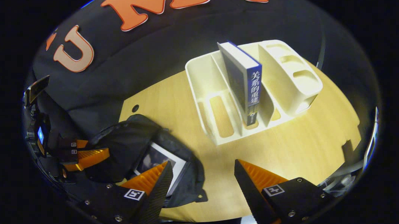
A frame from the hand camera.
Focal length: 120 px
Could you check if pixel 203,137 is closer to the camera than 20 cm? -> no
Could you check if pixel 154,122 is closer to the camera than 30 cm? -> no
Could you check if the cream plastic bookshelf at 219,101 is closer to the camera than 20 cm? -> no
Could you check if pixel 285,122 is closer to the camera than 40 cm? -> yes
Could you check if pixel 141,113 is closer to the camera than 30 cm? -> no
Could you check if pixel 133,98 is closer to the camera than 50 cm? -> no
